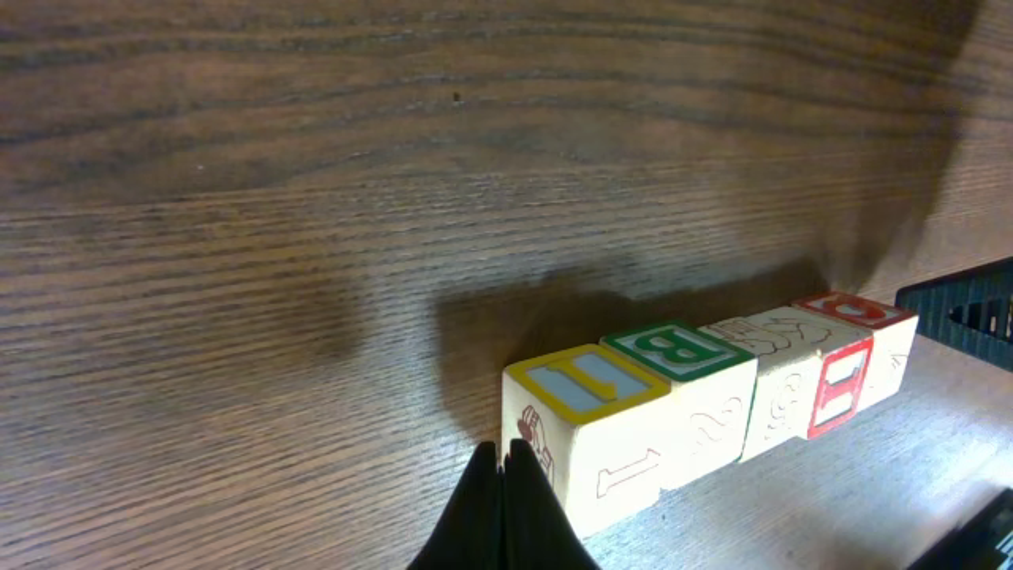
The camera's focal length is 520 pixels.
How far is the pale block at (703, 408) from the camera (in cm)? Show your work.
Actual span: about 4.0 cm
Edge pixels: (667, 323), (726, 463)
Apparent span = sqrt((726 - 667)^2 + (463 - 323)^2) = 152 px
Distance = focal length * actual span / apparent span = 520 * 4.0 / 152 = 13.7 cm
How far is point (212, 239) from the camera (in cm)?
8.8
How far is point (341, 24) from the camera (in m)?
0.089
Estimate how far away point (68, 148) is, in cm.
7.5
